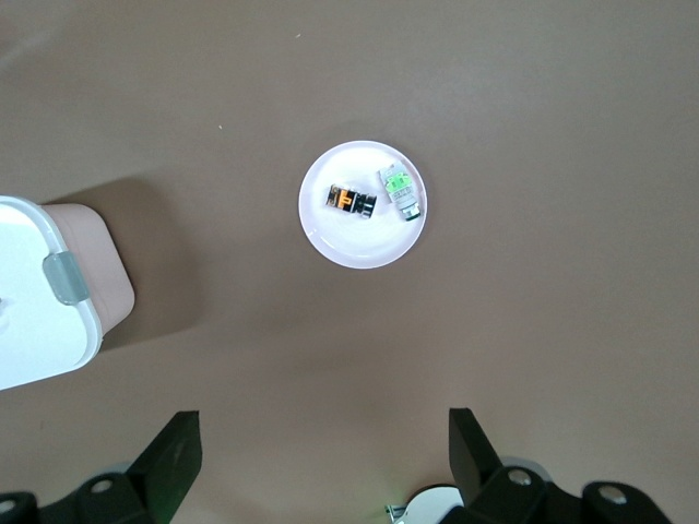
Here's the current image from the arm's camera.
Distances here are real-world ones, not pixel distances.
* **dist the point at [488, 254] to the point at [354, 66]:** 13.0 inches.
* **depth reading for the point at [377, 88]:** 22.9 inches.
* **the point at [331, 47] camera range:** 22.6 inches.
* **viewer distance to the point at [665, 337]:** 25.2 inches.
* **the point at [427, 157] z distance from camera:** 23.7 inches.
